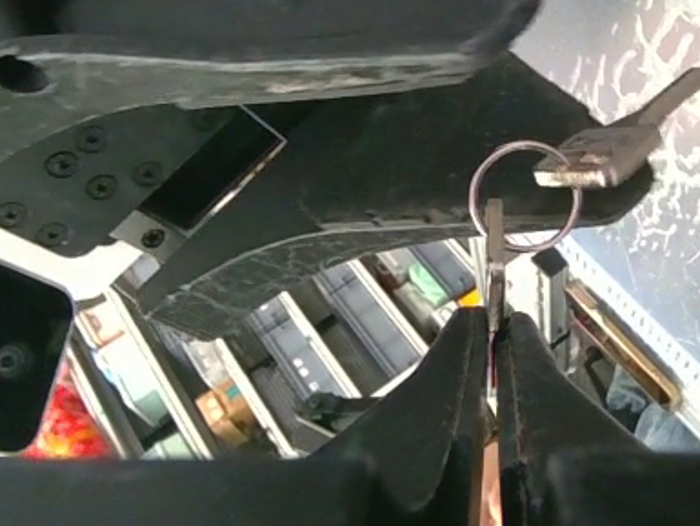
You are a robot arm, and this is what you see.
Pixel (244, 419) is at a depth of 388.8 centimetres.
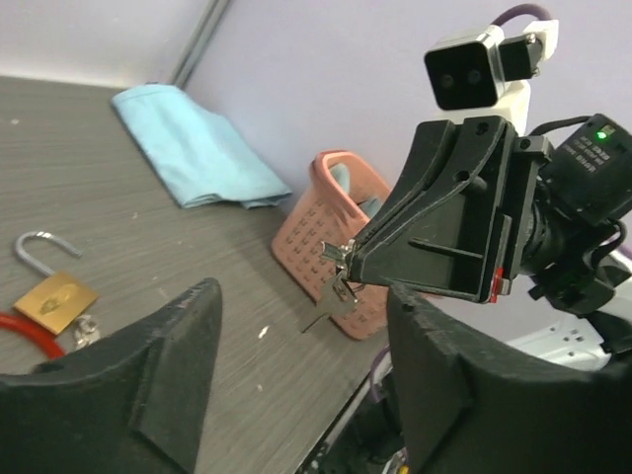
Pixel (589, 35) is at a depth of 61.7 centimetres.
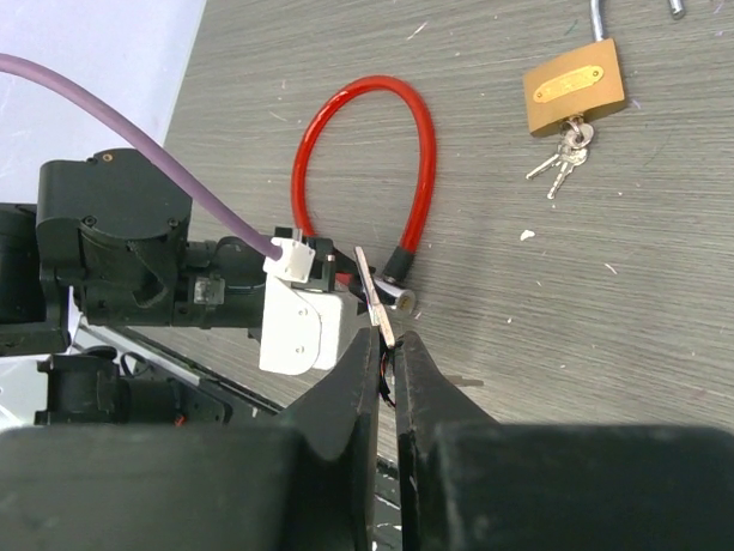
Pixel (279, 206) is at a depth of 55.7 centimetres.
